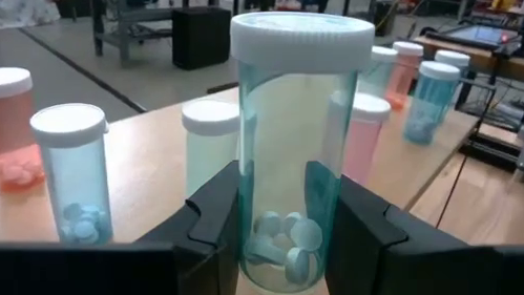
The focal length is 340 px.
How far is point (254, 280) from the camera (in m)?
0.084
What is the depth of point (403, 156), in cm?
22.1
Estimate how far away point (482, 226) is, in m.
0.382
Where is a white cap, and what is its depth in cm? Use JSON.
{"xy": [289, 42], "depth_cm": 5.9}
